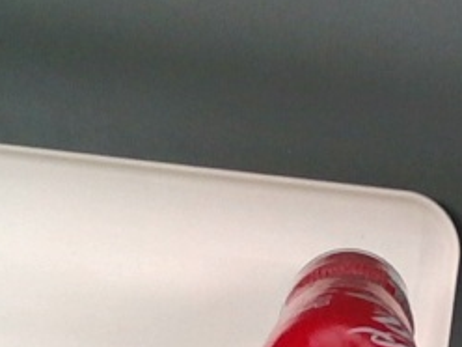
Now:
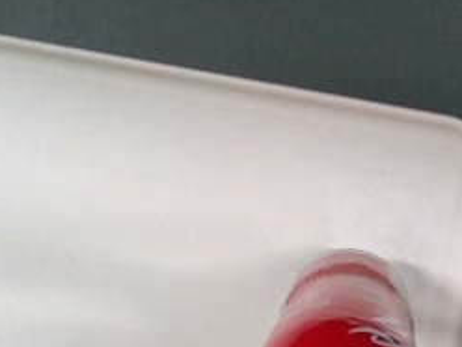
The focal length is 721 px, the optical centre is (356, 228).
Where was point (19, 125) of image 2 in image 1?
[86, 218]
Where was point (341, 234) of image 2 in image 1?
hidden
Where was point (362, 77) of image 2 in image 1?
[341, 166]
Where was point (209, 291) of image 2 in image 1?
[235, 337]
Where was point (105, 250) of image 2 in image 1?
[154, 310]
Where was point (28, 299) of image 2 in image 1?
out of view
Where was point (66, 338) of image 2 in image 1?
out of view
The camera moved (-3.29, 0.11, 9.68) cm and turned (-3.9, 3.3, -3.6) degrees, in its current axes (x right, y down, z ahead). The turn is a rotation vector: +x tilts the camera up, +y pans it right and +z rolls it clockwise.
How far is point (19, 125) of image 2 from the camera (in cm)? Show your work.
In image 1: (86, 218)
Lens distortion: small
Corrected for the turn = (86, 218) rotated by (3.9, -3.3, 3.6) degrees = (39, 149)
Shift in y = 149 - 125 = 24 px
Pixels from centre = 149 - 228 = -79 px
Depth = (focal length * move down - pixels from centre * move ahead) / shift = (721 * 0.11 - (-79) * 9.68) / 24 = (79.31 - (-764.72)) / 24 = 844.03 / 24 = 35.2 cm
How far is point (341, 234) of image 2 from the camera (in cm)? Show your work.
In image 1: hidden, so can't triangulate
Estimated depth ~ 33.2 cm
